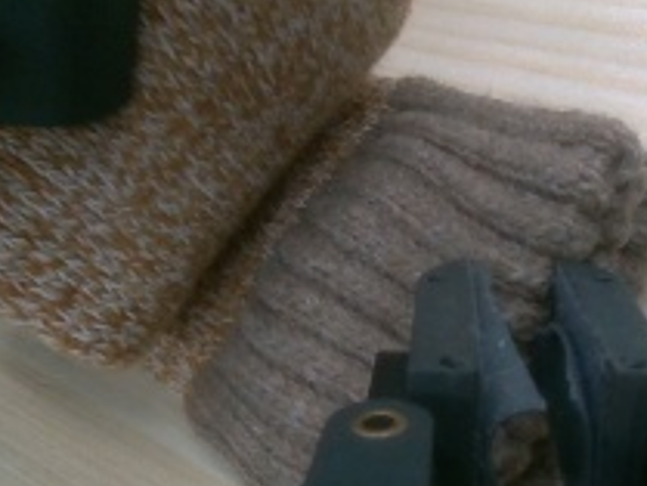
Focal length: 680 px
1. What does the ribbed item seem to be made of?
It seems to be made of knitted yarn, possibly wool.
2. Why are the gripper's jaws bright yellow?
The gripper's jaws aren't bright yellow; they are a dark blue-grey.
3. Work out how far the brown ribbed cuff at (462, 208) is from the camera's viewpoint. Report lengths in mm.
roughly 108 millimeters
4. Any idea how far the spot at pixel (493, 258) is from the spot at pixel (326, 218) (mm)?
roughly 50 millimeters
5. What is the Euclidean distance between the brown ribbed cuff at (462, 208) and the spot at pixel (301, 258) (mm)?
roughly 41 millimeters
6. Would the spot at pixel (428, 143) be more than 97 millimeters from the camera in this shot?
yes
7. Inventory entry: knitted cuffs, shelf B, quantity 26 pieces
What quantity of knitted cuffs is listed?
The listed quantity is 26 pieces.
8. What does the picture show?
A dark gripper is over a greyish-brown ribbed knit cuff, next to a speckled orange-brown and white knit fabric on a pale wood-like surface.
